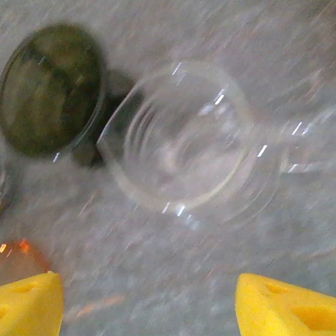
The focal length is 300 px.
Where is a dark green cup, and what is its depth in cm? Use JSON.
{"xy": [50, 90], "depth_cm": 26.2}
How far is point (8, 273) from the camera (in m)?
0.32
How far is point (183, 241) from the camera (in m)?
0.25
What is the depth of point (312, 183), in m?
0.21
